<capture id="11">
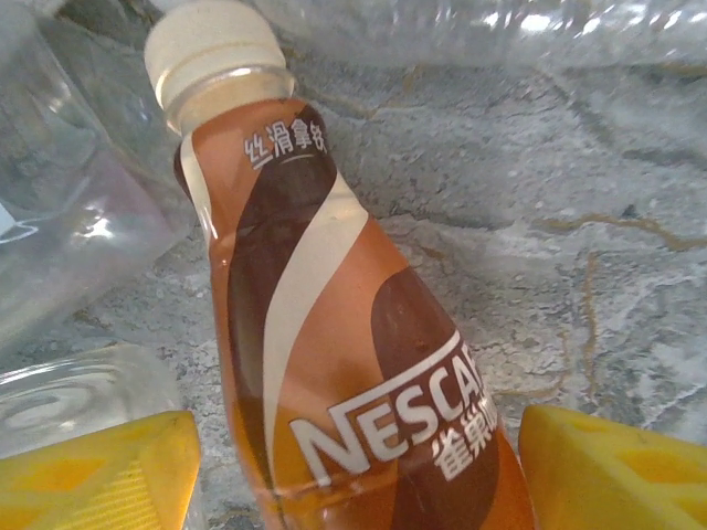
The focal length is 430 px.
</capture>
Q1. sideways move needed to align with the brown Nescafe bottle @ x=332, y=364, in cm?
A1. left by 0.5 cm

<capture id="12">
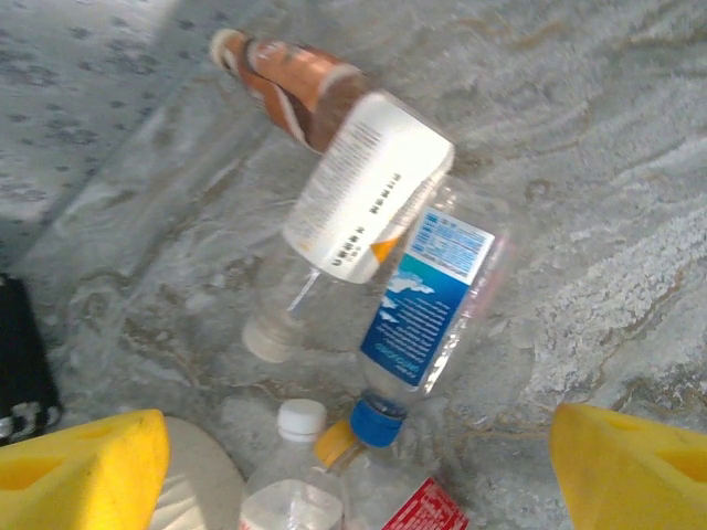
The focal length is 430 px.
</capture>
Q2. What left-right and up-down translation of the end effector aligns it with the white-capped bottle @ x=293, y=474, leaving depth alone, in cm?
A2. left by 4.3 cm, down by 18.5 cm

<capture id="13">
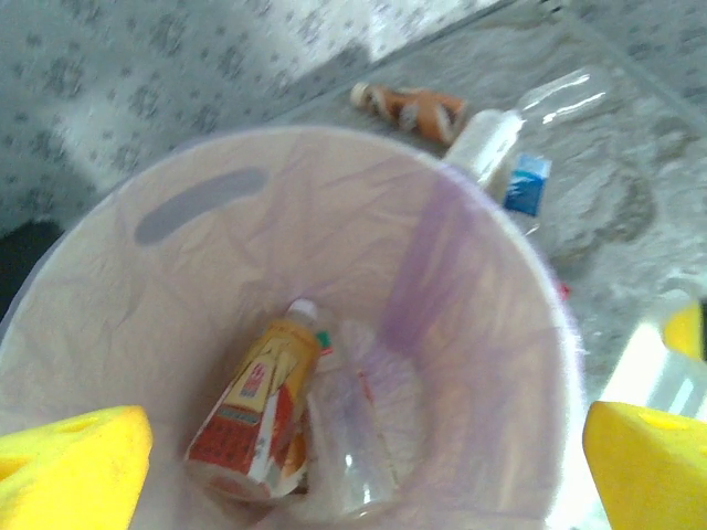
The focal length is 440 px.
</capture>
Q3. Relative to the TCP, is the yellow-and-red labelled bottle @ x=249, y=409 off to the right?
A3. no

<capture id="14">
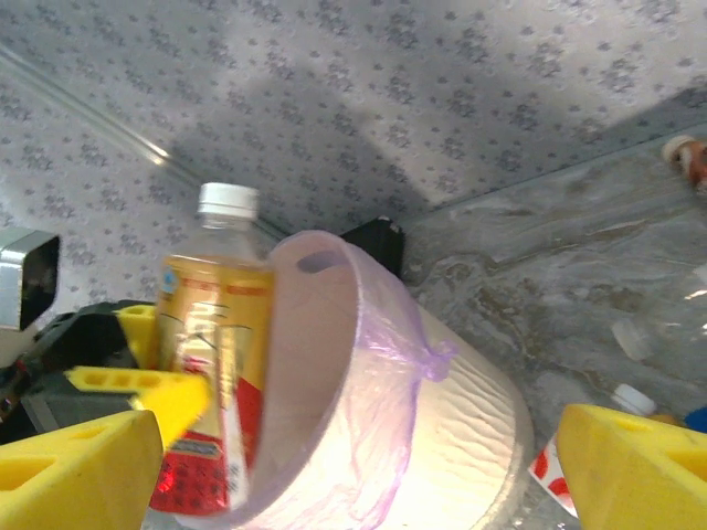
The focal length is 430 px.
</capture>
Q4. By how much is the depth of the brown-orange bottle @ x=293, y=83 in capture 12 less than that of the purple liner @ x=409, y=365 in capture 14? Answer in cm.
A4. 4.0 cm

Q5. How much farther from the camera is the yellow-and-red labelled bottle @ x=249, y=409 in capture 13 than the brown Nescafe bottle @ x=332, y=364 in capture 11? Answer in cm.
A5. 26.6 cm

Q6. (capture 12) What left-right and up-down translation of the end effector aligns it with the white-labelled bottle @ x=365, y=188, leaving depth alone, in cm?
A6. right by 0.5 cm, up by 0.9 cm

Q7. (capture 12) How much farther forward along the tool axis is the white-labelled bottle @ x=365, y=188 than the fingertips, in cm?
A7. approx. 16.4 cm

